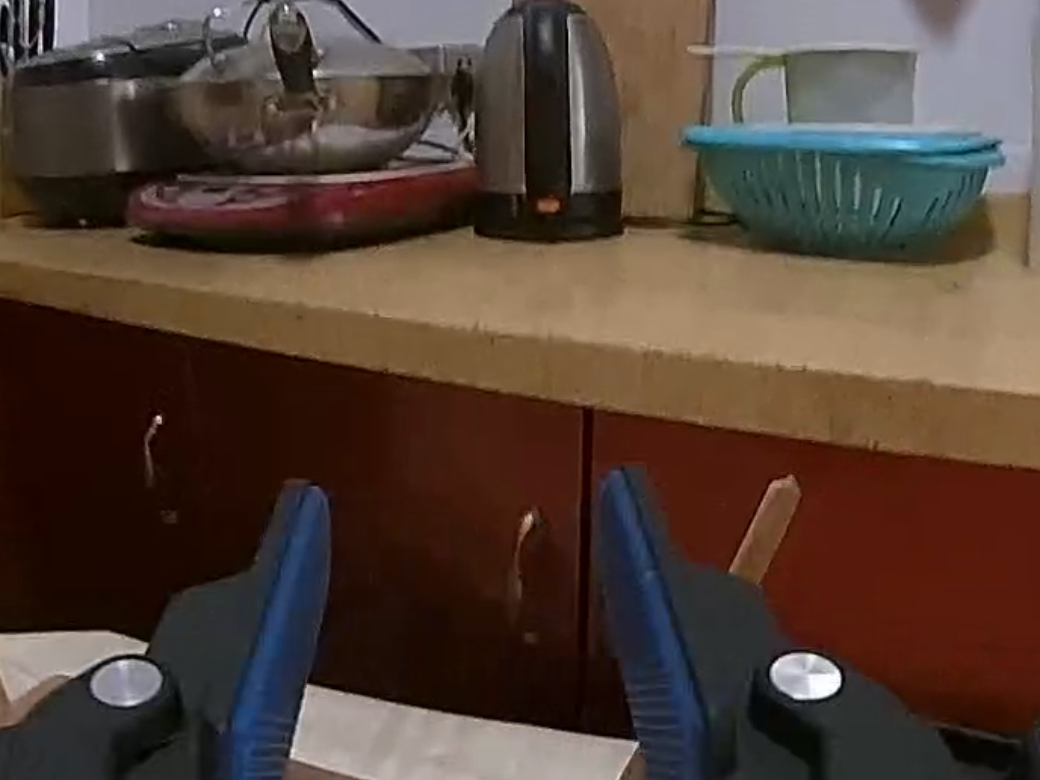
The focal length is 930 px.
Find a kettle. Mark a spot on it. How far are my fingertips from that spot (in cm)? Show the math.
Where the fingertips would meet: pixel (468, 531), depth ≈ 12.9 cm
Kettle: pixel (547, 97), depth ≈ 83.1 cm
Ahead = object depth − fingertip depth = 83.1 − 12.9 = 70.2 cm
Right of the fingertips ≈ 7.8 cm
Down from the fingertips ≈ -19.8 cm
Distance = √(ahead² + right² + down²) = √(70.2² + 7.8² + (-19.8)²) = 73.4 cm
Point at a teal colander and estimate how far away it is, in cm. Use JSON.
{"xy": [842, 192], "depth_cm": 71.5}
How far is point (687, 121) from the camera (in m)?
0.977
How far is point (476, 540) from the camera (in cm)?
59.7
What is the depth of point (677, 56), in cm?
98.9
